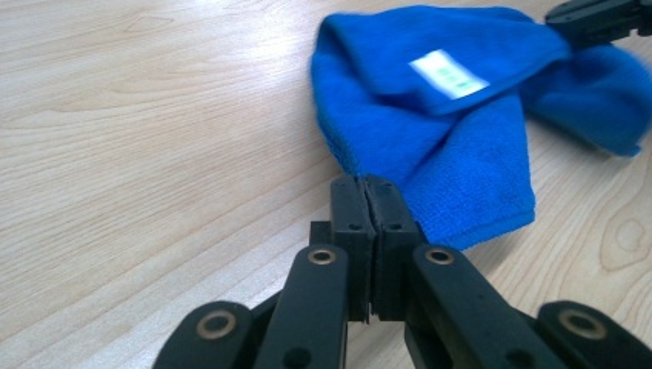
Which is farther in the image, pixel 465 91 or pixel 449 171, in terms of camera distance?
pixel 465 91

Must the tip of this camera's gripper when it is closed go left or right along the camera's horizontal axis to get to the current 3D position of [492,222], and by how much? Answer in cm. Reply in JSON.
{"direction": "right", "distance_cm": 5.3}

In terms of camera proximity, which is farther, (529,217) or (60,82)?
(60,82)

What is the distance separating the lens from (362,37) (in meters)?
0.19

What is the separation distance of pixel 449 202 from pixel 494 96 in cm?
9.1

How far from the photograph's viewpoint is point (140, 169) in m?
0.16

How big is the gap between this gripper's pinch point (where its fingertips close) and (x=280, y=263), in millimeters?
49

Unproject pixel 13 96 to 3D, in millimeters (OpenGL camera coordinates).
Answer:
(-164, 46, -173)

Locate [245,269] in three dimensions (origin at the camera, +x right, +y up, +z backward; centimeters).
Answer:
(-3.4, -3.6, -14.0)

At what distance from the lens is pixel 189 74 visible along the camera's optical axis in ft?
0.65

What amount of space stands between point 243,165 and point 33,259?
92mm

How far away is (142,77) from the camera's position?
19.3 cm

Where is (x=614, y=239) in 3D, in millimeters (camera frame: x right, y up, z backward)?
(152, -29, -174)

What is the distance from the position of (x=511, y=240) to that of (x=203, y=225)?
148 millimetres

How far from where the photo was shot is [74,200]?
146 millimetres

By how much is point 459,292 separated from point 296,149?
130 mm

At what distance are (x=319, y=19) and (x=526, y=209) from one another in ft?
0.65

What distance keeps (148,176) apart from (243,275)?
68 mm

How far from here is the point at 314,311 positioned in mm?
57

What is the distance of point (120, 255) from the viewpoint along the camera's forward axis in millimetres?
136

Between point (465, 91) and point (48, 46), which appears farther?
point (48, 46)

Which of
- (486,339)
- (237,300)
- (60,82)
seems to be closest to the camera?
(486,339)

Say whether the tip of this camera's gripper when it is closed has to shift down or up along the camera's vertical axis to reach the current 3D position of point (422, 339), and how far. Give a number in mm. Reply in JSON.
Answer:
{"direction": "down", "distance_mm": 25}

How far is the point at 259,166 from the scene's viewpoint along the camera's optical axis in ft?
0.56

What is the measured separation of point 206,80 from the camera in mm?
198

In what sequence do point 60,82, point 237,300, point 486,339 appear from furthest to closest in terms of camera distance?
point 60,82, point 237,300, point 486,339

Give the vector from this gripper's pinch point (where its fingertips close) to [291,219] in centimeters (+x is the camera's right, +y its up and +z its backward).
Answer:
(-2.6, -0.9, -4.2)
